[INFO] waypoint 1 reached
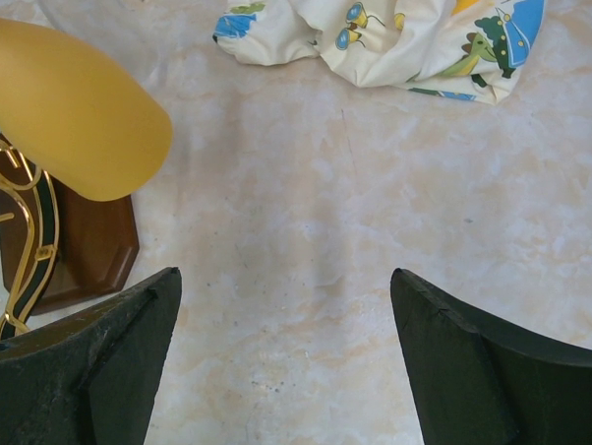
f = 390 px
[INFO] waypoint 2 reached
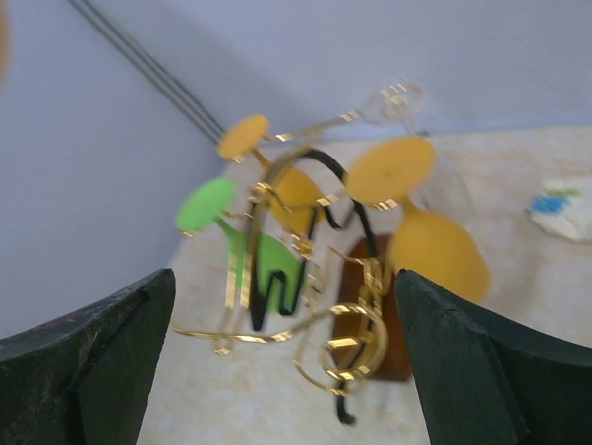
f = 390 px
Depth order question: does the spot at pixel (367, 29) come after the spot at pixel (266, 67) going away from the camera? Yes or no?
No.
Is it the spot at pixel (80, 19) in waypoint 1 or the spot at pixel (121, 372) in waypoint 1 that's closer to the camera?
The spot at pixel (121, 372) in waypoint 1.
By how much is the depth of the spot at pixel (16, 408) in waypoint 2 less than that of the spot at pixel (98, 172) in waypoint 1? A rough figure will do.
172 millimeters.
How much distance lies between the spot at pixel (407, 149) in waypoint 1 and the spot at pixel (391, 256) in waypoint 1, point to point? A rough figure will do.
Around 100 millimeters.
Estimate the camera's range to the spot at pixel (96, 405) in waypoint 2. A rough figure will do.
Around 87 millimeters.
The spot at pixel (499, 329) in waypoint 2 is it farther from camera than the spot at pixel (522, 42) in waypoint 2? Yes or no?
No.
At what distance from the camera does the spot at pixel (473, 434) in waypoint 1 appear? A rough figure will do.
Around 84 millimeters.
